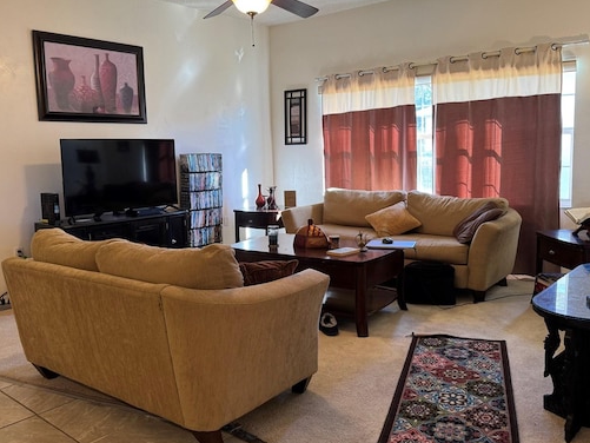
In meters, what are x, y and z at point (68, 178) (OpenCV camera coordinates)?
(-1.98, -0.38, 4.48)

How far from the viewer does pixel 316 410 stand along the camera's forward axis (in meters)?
2.52

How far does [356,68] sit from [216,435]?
4.62m

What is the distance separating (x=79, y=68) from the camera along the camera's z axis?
4811mm

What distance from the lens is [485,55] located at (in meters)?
4.79

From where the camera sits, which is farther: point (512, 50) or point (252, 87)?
point (252, 87)

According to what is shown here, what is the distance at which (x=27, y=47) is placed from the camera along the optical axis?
14.8 ft

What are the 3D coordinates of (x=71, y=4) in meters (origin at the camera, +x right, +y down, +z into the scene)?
(-2.10, -2.04, 4.73)

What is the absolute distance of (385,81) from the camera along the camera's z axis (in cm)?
549

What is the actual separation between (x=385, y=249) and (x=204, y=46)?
11.4 feet

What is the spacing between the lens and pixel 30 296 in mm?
2778

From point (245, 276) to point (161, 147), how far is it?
3088 mm

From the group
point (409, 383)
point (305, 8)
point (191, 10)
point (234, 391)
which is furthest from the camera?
point (191, 10)

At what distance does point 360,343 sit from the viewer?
3.37 m

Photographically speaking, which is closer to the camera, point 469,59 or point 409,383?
point 409,383

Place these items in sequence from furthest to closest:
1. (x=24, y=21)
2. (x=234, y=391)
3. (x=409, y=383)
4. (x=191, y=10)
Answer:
(x=191, y=10), (x=24, y=21), (x=409, y=383), (x=234, y=391)

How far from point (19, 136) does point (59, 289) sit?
2.58 meters

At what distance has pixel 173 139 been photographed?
550 centimetres

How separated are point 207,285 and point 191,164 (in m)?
3.61

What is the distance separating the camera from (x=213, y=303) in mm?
2048

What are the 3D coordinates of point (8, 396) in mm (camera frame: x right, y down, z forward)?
(-1560, 953, 2839)

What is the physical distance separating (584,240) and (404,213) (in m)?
1.64

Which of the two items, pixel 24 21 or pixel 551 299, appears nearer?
pixel 551 299
